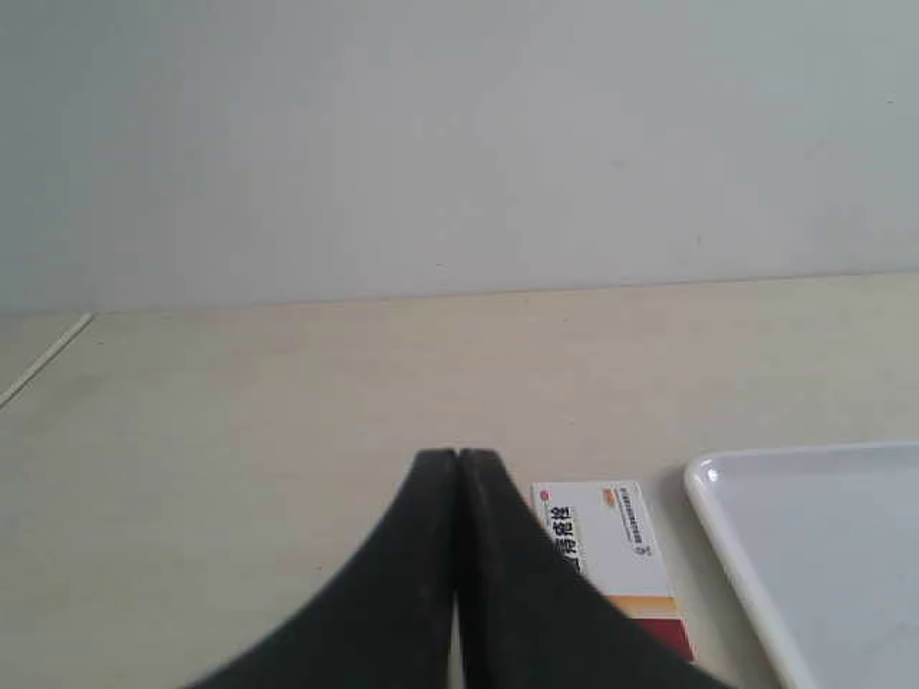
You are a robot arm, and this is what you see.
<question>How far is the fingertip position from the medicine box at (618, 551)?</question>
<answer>29 centimeters.</answer>
